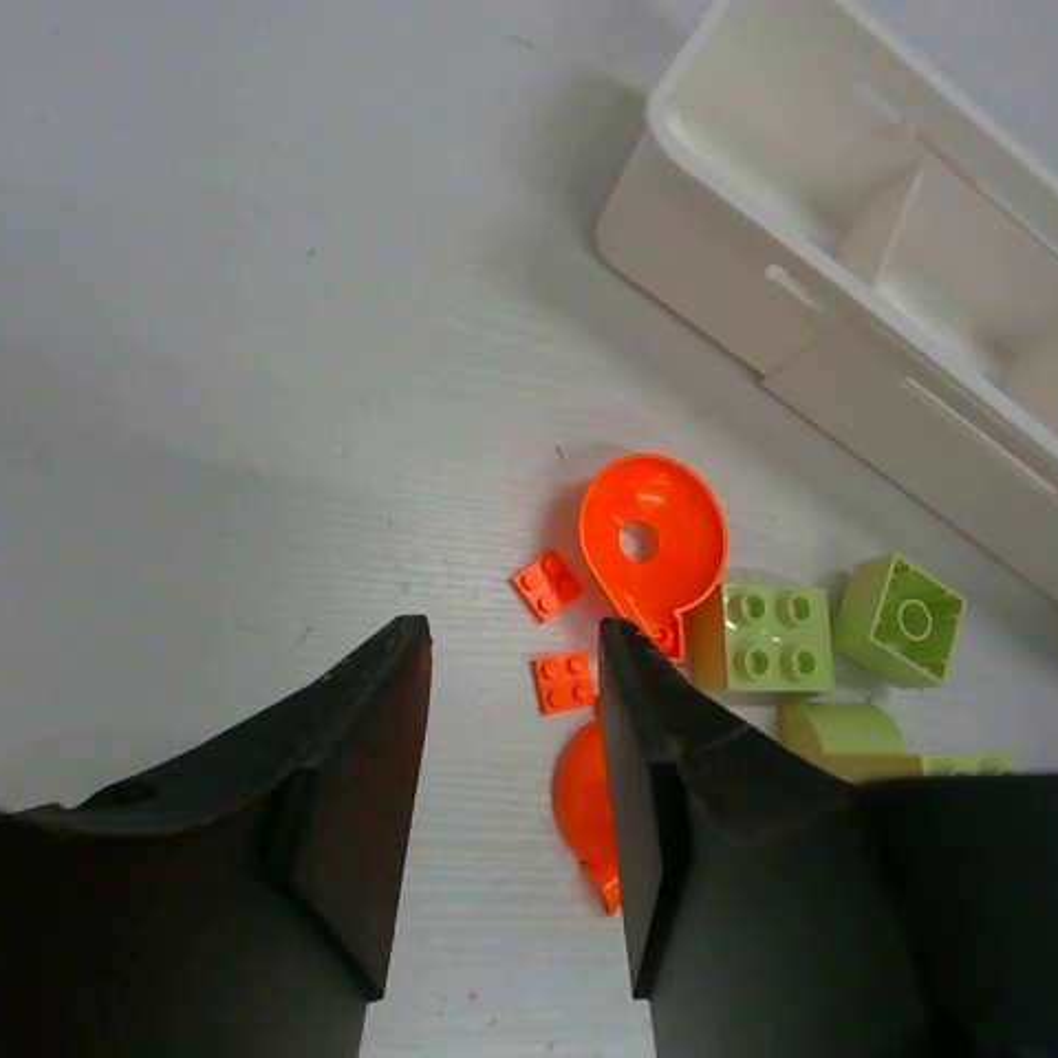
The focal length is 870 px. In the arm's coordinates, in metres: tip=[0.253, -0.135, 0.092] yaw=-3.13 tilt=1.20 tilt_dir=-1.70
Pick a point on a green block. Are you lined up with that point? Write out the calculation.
Green block: pixel (898, 618)
Going straight down, the gripper lands at: (418, 692)
Gap right in the picture: about 0.145 m
Gap up in the picture: about 0.026 m
Picture right, in the arm's axes = (cos(yaw), sin(yaw)) = (cos(-3.13), sin(-3.13)) = (-1.000, -0.012)
Picture up, in the arm's axes = (-sin(yaw), cos(yaw)) = (0.012, -1.000)
Move = gap right * picture right + gap up * picture up = 0.145 * (-1.000, -0.012) + 0.026 * (0.012, -1.000) = (-0.145, -0.028) m
New position = tip + move = (0.253, -0.135) + (-0.145, -0.028) = (0.108, -0.163) m
Distance to move = sqrt((-0.145)^2 + (-0.028)^2) = 0.148 m
Lined up (within 0.02 m)? 0.148 >= 0.02, so no
